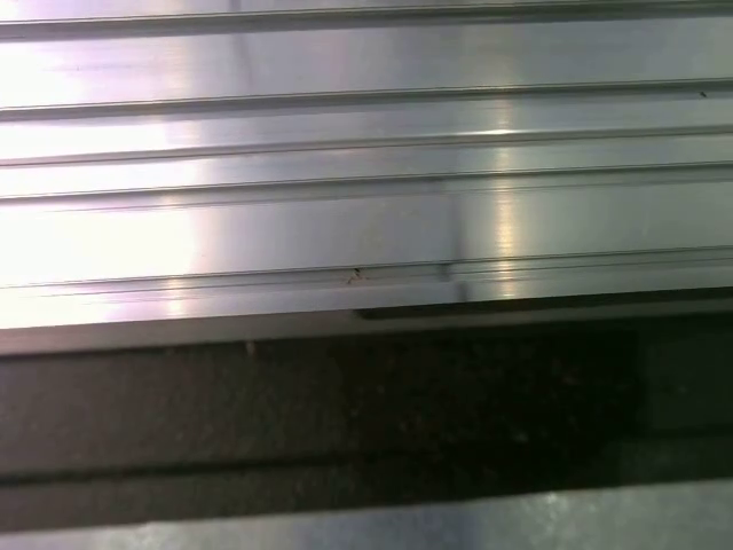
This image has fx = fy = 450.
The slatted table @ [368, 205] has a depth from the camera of 21.2cm.
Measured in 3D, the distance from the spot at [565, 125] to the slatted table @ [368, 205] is 10.0cm.
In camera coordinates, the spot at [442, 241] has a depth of 21.4cm.
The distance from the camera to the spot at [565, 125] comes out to 21.0cm.
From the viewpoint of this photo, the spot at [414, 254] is 21.4cm away.
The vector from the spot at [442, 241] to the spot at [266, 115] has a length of 10.0cm.
